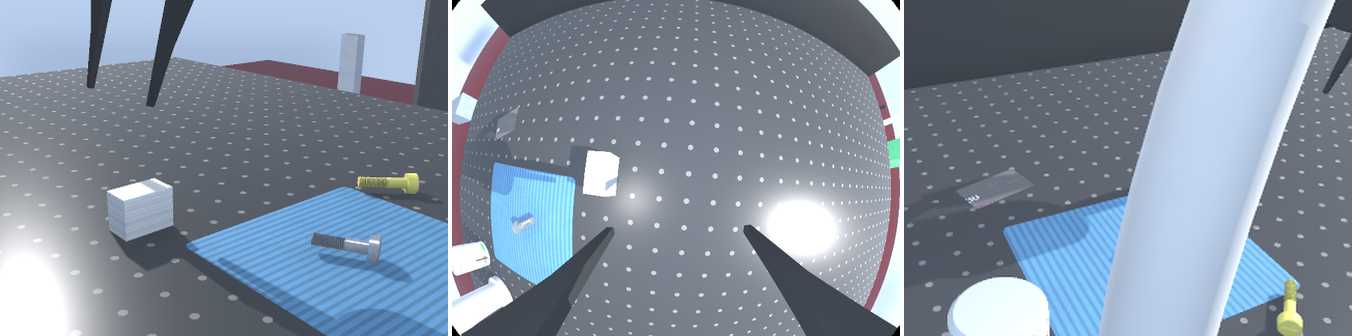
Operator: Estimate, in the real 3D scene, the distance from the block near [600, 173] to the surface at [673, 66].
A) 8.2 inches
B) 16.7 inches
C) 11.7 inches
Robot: A) 8.2 inches
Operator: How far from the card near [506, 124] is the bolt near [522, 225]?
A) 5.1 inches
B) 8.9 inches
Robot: B) 8.9 inches
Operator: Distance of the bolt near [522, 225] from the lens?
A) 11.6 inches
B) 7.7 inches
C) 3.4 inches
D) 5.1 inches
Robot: B) 7.7 inches
